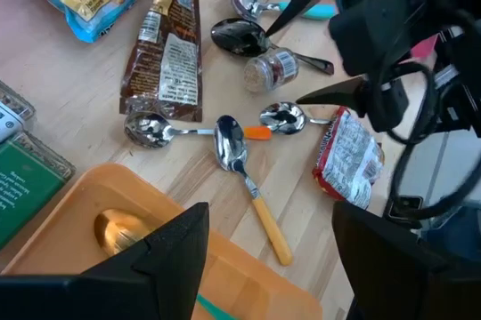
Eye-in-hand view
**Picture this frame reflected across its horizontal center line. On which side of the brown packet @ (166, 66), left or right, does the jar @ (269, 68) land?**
right

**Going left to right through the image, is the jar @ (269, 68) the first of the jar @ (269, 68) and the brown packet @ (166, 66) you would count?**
no

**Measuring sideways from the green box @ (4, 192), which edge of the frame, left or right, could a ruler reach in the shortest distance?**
left

